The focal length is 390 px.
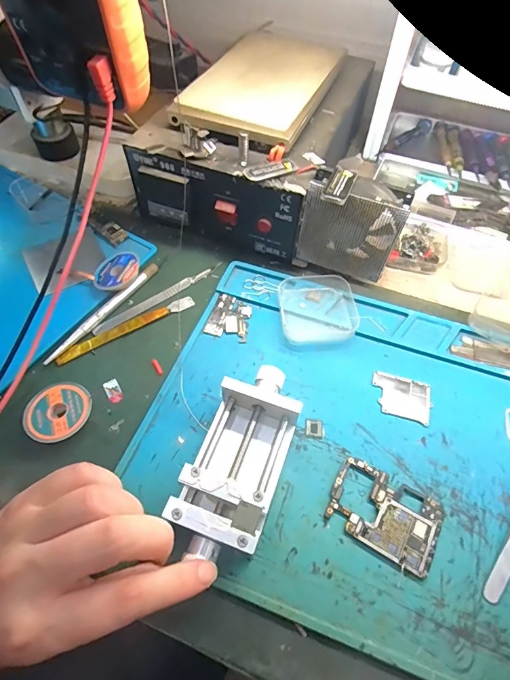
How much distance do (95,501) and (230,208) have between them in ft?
0.82

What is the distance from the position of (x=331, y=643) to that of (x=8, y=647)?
160 millimetres

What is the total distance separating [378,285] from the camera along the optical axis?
1.203 ft

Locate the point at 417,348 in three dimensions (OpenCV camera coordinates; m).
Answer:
(0.135, 0.007, 0.323)

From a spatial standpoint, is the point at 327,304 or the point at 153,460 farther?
the point at 327,304

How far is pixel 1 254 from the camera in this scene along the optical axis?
37.3cm

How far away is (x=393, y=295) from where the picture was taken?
0.36m

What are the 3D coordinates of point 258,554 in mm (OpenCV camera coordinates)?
(2, 132, 240)

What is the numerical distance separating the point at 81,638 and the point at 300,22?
616 mm

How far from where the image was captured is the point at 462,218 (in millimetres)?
413

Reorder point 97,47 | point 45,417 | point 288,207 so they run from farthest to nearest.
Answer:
point 288,207, point 45,417, point 97,47

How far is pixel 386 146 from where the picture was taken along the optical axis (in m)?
0.46

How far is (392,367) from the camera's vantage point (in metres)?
0.31

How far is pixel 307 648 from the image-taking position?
0.22 metres

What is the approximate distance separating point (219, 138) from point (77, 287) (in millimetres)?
182

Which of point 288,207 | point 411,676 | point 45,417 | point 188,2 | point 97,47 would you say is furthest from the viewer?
point 188,2

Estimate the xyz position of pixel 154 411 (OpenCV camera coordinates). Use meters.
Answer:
(-0.075, 0.053, 0.291)

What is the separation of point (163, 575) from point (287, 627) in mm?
85

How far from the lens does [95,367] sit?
0.31m

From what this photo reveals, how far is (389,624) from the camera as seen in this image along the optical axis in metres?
0.22

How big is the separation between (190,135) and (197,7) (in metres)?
0.37

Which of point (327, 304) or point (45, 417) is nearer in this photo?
point (45, 417)

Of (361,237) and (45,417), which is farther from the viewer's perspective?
(361,237)
